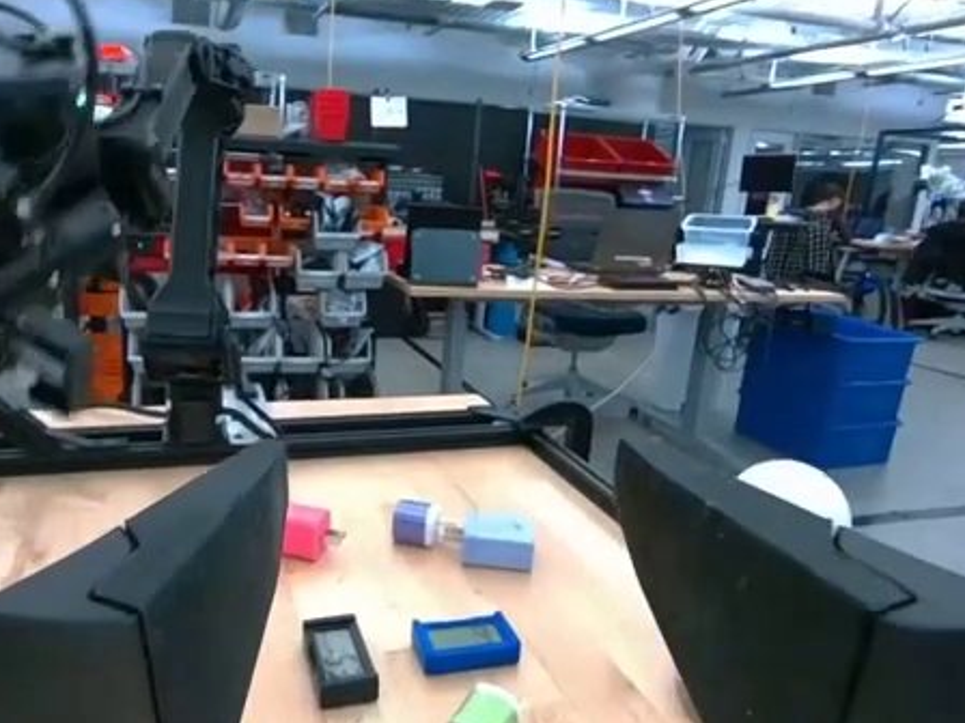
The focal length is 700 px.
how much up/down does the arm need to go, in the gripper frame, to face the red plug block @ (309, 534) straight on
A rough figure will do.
Roughly 10 inches down.
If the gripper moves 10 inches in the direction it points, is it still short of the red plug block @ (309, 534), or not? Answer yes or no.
yes
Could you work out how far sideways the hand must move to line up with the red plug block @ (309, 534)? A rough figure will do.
That's 3 inches left.
